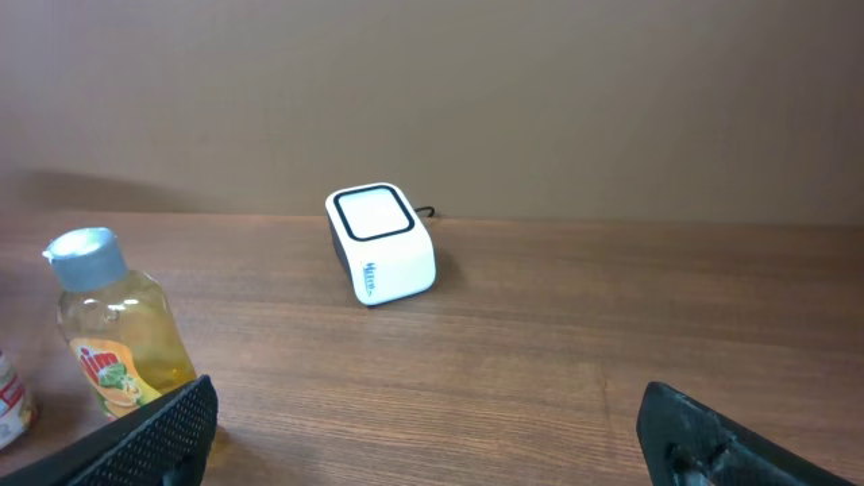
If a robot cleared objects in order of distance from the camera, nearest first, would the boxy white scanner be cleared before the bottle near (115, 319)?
no
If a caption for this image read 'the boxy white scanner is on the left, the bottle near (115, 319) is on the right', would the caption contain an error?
yes
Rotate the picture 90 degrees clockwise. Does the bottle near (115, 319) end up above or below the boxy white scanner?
above
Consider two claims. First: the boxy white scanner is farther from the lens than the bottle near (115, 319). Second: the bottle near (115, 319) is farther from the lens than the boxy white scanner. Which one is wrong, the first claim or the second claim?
the second claim
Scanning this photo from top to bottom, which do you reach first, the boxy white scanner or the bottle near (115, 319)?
the boxy white scanner
